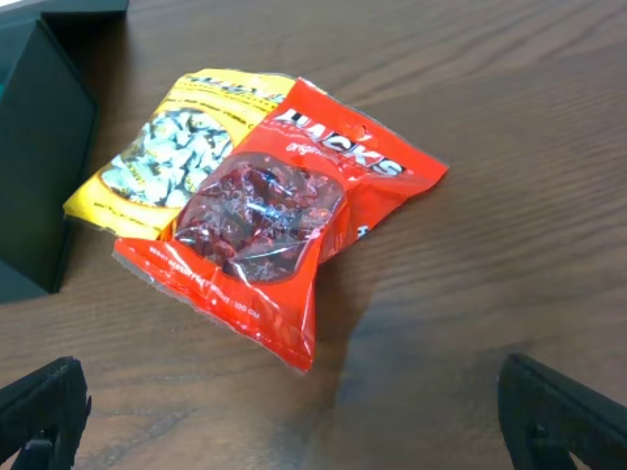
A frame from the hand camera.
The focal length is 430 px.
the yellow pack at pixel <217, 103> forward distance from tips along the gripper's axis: 22 centimetres
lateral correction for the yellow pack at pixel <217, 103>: 5 centimetres left
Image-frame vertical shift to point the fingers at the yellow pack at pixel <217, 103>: up
